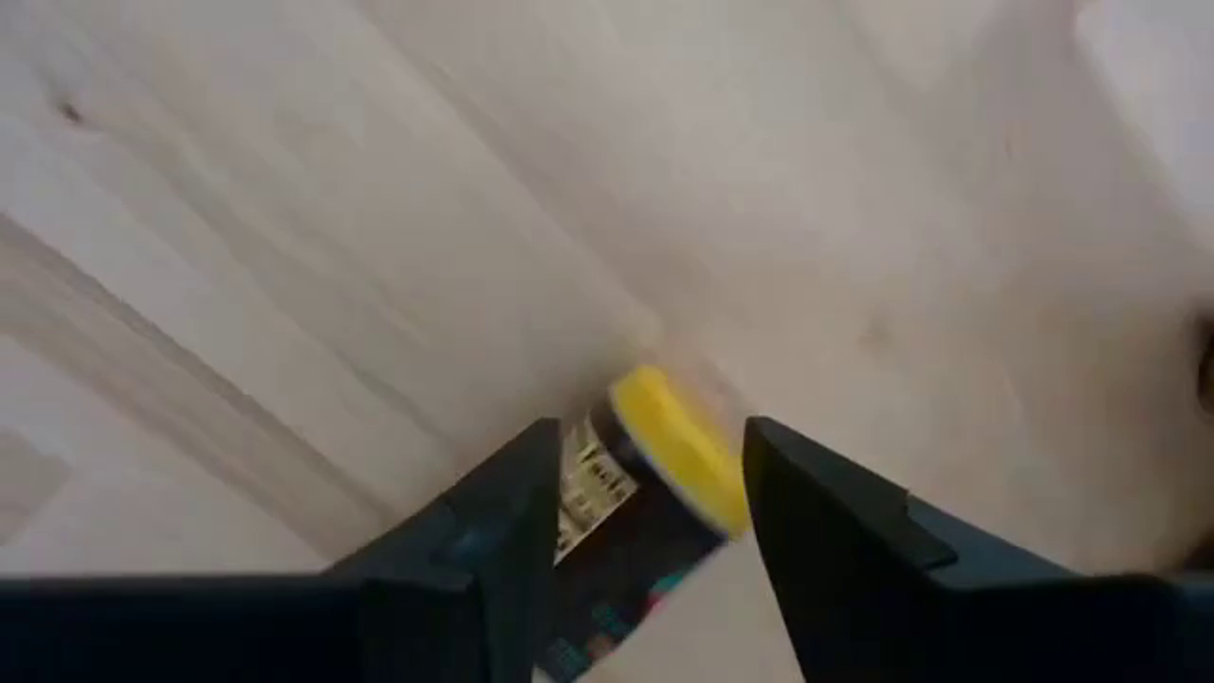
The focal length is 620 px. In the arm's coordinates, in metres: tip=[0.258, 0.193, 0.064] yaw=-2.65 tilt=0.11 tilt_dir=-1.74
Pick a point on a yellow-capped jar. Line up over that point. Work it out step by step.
Yellow-capped jar: pixel (645, 473)
Going straight down, the gripper lands at: (638, 373)
Error right in the image ≈ 0.000 m
Error up in the image ≈ -0.019 m
Image right, in the arm's axes = (cos(yaw), sin(yaw)) = (cos(-2.65), sin(-2.65)) = (-0.882, -0.472)
Image up, in the arm's axes = (-sin(yaw), cos(yaw)) = (0.472, -0.882)
Move = error right * image right + error up * image up = 0.000 * (-0.882, -0.472) + (-0.019) * (0.472, -0.882) = (-0.009, 0.017) m
Goal = tip + move = (0.258, 0.193) + (-0.009, 0.017) = (0.249, 0.210) m
Length of the move = sqrt((-0.009)^2 + 0.017^2) = 0.019 m
Lined up to begin with (within 0.02 m)? 0.019 < 0.02, so yes
